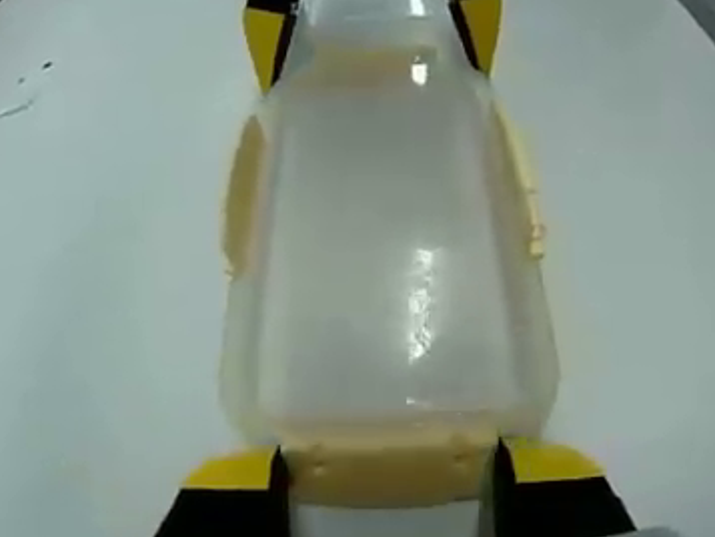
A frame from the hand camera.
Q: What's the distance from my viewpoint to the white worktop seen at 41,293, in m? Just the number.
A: 0.171
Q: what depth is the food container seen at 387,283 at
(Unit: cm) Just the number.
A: 14.3
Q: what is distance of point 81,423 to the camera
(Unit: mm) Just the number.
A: 140
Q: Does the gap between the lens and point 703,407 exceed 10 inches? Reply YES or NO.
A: NO.
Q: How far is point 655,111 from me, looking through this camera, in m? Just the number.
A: 0.184
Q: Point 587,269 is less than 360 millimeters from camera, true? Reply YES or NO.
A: YES.
